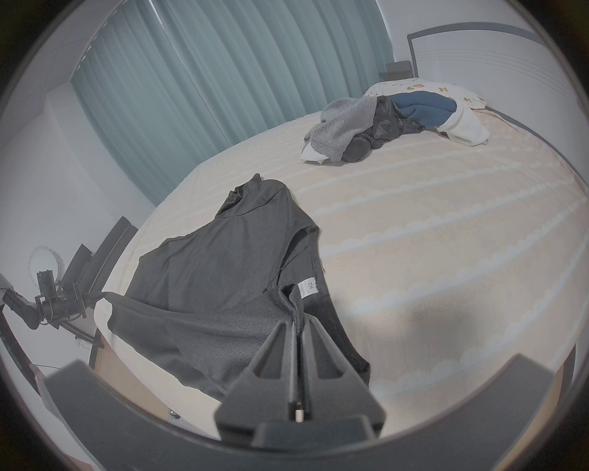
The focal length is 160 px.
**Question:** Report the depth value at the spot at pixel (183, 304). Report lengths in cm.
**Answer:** 21.4 cm from the camera.

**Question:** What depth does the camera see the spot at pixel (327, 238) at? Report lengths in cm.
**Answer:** 21.0 cm.

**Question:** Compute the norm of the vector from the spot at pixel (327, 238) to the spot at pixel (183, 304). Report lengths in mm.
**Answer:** Straight line: 249 mm.

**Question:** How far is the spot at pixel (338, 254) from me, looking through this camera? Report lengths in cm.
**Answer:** 18.8 cm, roughly.

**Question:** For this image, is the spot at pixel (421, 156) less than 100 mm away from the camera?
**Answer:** no

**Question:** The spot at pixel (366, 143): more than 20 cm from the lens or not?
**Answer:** yes

